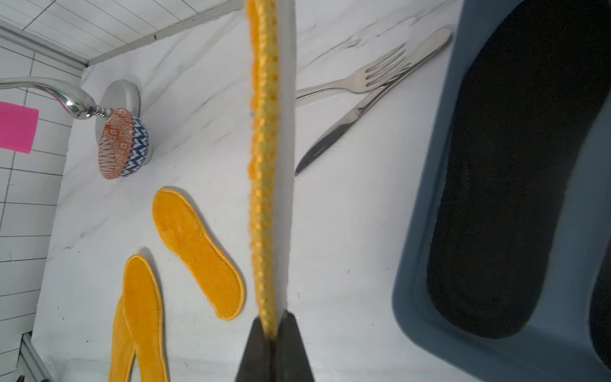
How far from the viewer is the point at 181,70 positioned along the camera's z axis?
44.5 centimetres

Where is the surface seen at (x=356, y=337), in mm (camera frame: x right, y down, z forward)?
(44, 124, 265)

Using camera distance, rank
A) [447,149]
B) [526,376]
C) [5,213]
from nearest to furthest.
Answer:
1. [526,376]
2. [447,149]
3. [5,213]

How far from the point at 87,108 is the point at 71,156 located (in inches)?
10.95

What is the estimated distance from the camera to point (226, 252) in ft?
1.158

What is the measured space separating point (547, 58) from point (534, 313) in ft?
0.540

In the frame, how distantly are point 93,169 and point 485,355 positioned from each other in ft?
2.424

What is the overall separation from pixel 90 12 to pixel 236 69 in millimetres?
407

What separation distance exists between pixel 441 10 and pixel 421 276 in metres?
0.220

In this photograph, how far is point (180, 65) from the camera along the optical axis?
0.449m

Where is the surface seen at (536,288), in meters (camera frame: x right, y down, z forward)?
(0.151, 0.059, 0.204)

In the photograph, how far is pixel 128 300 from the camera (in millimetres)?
421

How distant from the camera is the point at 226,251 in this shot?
1.162 ft

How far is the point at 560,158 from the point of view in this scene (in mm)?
202

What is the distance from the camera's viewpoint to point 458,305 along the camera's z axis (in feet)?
0.725

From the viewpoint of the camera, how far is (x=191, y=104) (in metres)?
0.422

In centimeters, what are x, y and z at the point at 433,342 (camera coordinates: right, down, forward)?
(8.8, 9.8, 20.9)

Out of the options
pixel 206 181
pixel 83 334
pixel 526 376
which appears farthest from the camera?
pixel 83 334

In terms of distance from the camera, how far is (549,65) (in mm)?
206

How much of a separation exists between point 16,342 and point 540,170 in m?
1.131

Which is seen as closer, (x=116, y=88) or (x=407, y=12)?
(x=407, y=12)

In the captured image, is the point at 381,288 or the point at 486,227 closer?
the point at 486,227
